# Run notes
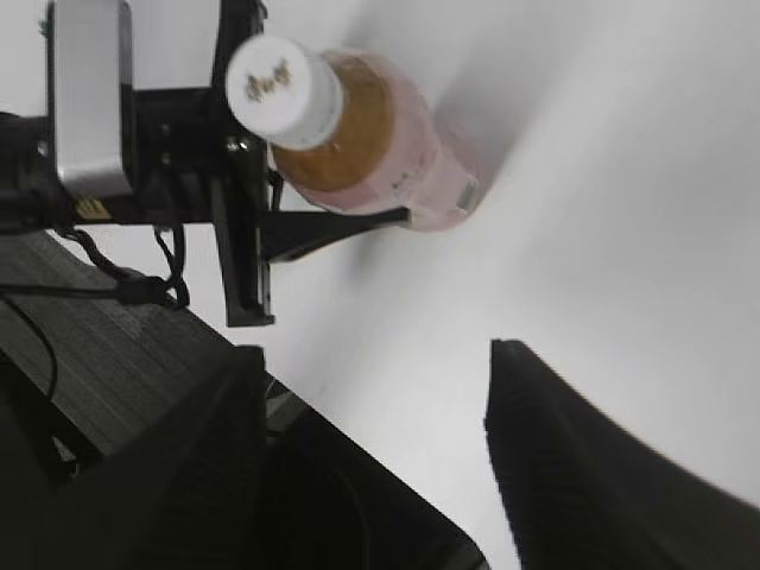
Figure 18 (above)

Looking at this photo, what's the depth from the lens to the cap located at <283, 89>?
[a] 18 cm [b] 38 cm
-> [a]
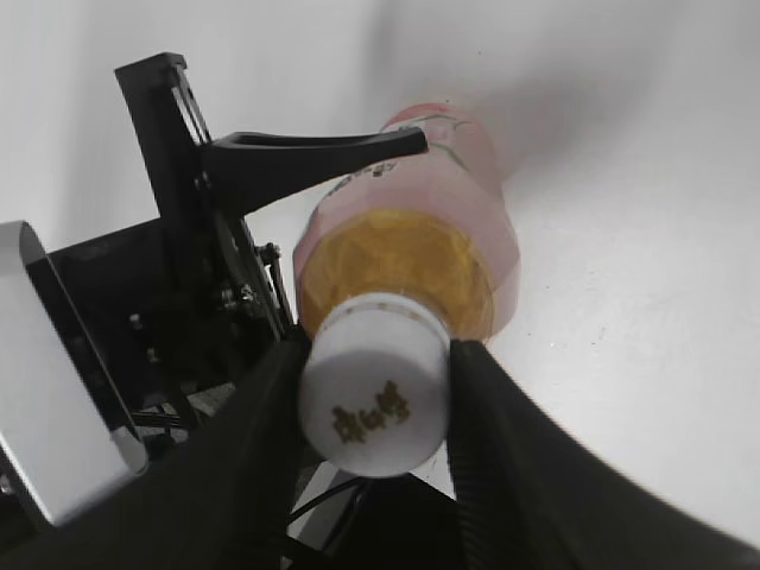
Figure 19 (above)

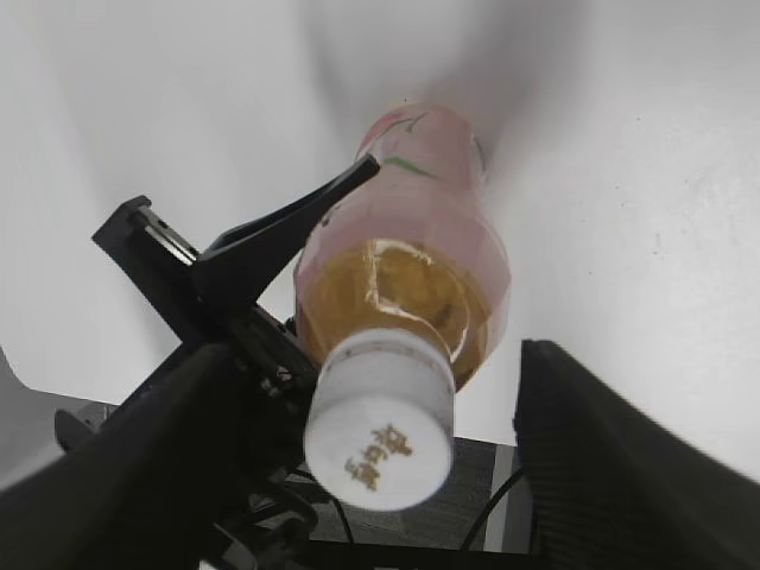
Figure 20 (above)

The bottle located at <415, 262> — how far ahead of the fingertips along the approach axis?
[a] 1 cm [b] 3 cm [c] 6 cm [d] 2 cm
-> [b]
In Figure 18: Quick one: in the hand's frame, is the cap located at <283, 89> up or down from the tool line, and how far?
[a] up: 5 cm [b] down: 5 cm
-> [a]
